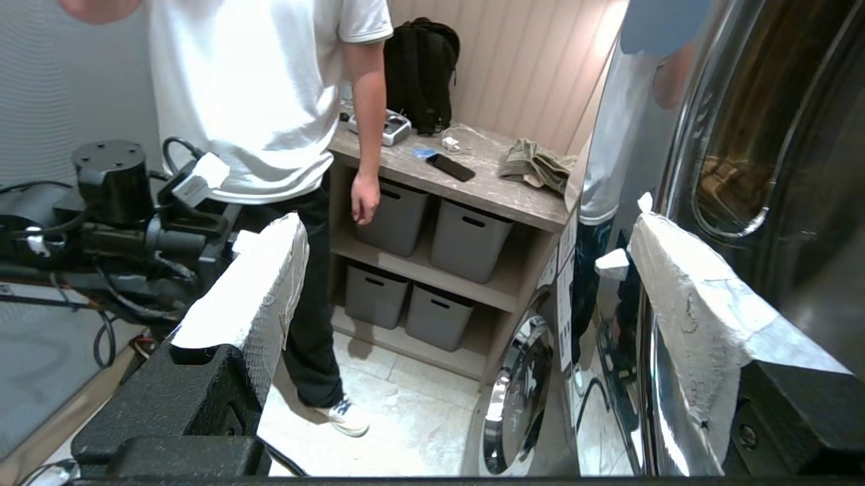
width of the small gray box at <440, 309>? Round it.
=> Maybe 0.2 meters.
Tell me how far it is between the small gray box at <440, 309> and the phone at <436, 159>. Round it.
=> Roughly 0.6 meters.
